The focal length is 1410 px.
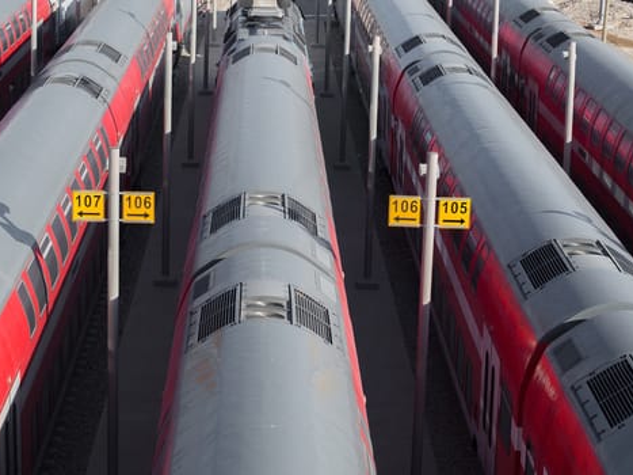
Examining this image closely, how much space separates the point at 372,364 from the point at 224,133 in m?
4.93

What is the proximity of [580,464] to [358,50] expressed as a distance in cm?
3445

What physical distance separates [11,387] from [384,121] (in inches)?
830

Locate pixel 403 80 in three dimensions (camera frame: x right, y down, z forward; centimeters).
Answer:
(201, -363, 3280)

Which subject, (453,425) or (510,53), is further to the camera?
(510,53)

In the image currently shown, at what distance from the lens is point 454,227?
19854mm

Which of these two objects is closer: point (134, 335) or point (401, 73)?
point (134, 335)

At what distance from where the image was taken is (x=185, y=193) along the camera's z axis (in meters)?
35.6

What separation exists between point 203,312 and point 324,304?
146 centimetres

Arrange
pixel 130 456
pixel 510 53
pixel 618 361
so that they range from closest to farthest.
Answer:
pixel 618 361, pixel 130 456, pixel 510 53

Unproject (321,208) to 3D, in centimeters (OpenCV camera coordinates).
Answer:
(8, -43, 2097)

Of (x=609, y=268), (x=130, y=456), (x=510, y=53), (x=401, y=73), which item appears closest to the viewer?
(x=609, y=268)

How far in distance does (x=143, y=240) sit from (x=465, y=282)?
12.6 metres

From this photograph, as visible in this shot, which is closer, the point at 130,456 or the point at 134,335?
the point at 130,456

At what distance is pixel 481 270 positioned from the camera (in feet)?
65.0

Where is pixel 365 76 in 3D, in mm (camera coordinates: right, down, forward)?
(1498, -4943, 43446)

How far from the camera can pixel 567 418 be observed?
14.7 meters

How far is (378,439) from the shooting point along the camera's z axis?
22137 millimetres

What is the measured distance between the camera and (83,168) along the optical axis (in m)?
23.3

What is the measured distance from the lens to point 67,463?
68.6 ft

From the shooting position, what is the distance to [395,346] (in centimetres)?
2628

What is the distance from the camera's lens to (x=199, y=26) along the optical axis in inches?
2216

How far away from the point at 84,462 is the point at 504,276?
7025mm
